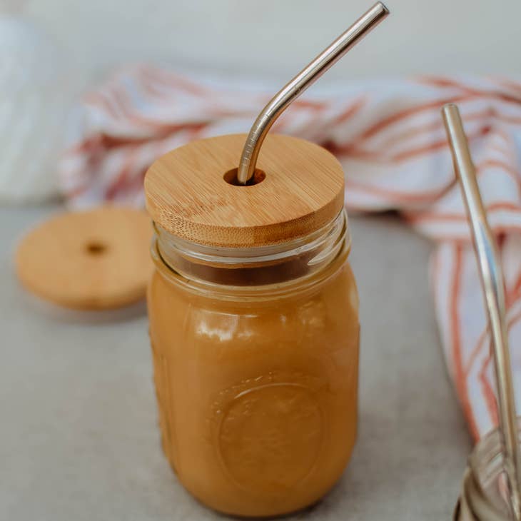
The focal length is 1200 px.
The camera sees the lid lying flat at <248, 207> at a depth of 42.5 cm.
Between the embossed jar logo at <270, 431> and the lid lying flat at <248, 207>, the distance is 9.3 cm.
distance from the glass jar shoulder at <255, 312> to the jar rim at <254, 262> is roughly 2.3 cm
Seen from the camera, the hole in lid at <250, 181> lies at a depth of 44.7 cm.
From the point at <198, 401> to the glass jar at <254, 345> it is 3.7 cm.
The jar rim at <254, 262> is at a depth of 42.9 cm.
